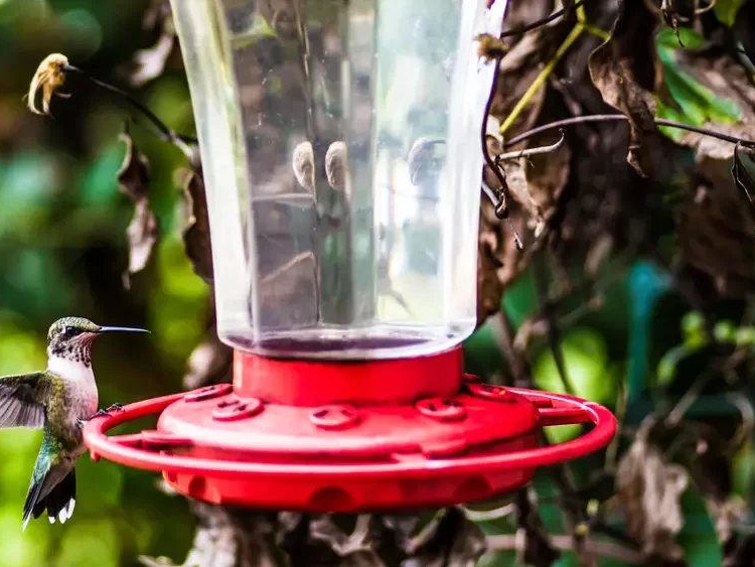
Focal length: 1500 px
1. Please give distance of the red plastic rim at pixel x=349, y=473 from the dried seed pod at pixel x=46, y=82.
0.227 meters.
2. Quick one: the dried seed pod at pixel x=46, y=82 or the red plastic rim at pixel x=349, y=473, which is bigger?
The red plastic rim.
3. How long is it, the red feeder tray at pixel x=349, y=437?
0.167 meters.
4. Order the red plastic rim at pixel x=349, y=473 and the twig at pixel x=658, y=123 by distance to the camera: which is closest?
The red plastic rim.
